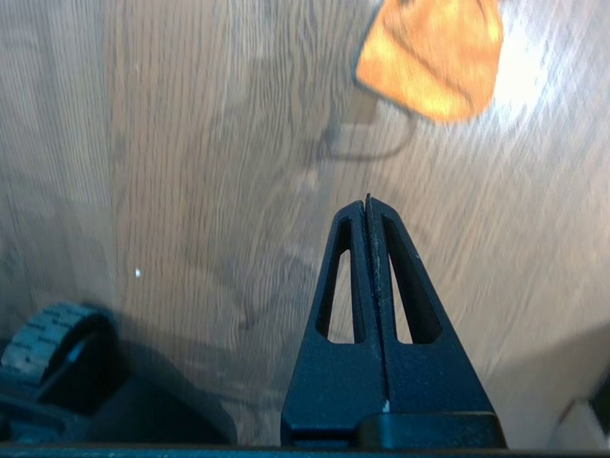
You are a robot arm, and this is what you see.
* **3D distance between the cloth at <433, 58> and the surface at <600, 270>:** 0.306 metres
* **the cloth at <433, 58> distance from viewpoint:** 0.354 metres
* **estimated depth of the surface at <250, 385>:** 0.583 metres
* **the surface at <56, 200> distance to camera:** 0.514 metres
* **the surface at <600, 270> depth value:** 0.433 metres
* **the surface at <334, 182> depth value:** 0.444 metres
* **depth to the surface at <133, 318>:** 0.571 metres
